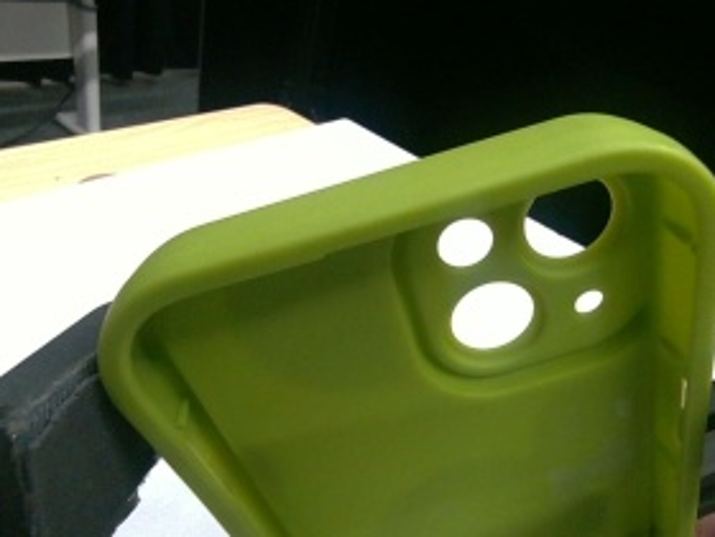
How much more remote from the camera is the surface at [111, 141] than the case located at [430, 397]? Reply in plain English.
Answer:
Behind the case located at [430, 397], at a greater camera distance, sits the surface at [111, 141], by 15.2 inches.
Depth-wise, the surface at [496, 6] or the surface at [711, 474]: which comes first? Reply in plain English.
Answer:
In the depth comparison of the surface at [496, 6] and the surface at [711, 474], the closer one is the surface at [711, 474].
The surface at [460, 405] is how far from the camera? Reply in plain English.
Answer:
The depth at the surface at [460, 405] is 3.7 inches.
Estimate the distance between the camera and the surface at [412, 412]. Reply in plain English.
Answer:
The estimated depth of the surface at [412, 412] from the camera is 3.7 inches.
